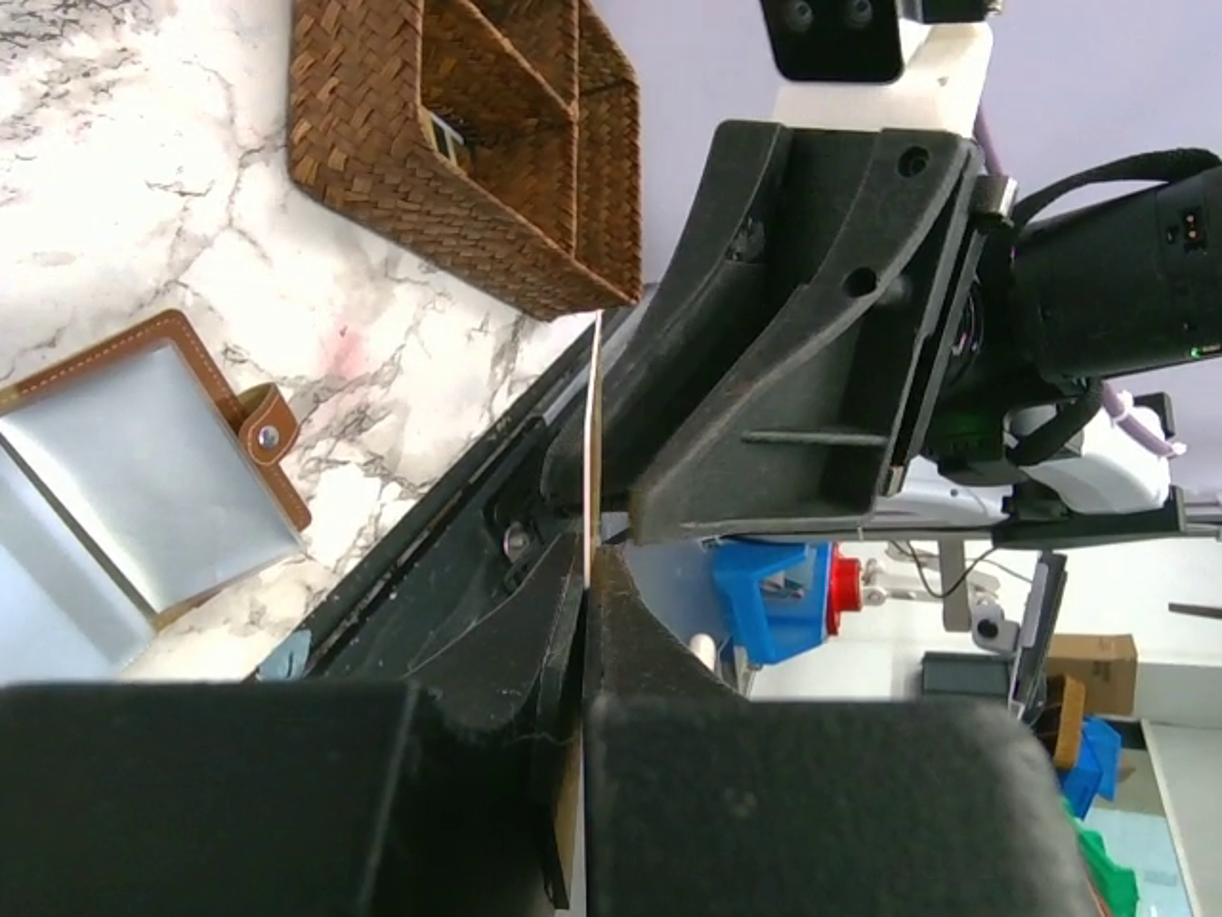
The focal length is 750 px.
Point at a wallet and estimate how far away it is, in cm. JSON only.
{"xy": [149, 463], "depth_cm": 26.4}
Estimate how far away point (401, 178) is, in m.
0.36
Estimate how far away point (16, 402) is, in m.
0.24
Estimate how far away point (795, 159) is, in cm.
20.7
